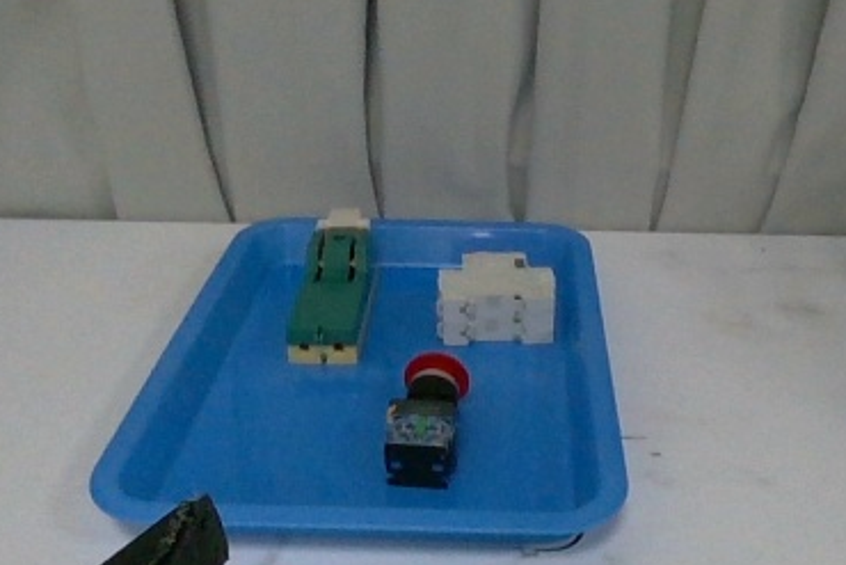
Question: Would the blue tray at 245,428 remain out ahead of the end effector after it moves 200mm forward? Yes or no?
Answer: yes

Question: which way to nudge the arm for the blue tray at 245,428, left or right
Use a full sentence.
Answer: Compared with the jaws, the blue tray at 245,428 is off to the left.

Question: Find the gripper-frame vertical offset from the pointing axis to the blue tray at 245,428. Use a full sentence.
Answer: In the tool frame, the vertical correction needed to align with the blue tray at 245,428 is 246mm down.

